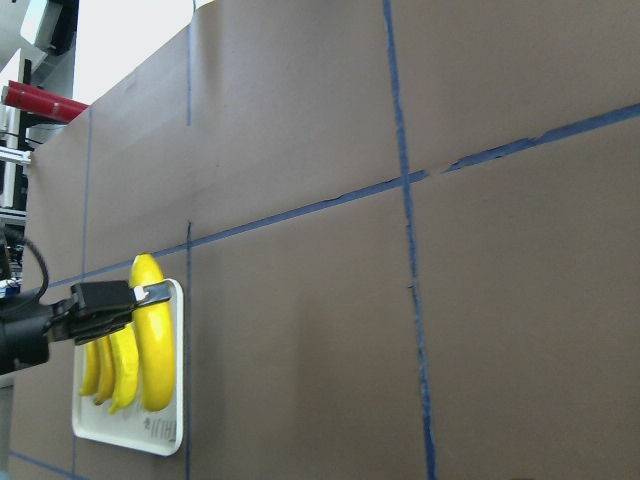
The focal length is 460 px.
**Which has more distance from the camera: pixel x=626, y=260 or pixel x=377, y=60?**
pixel x=377, y=60

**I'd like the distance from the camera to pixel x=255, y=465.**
0.585 m

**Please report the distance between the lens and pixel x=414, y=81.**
0.494 m

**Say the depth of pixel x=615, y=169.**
0.362 m

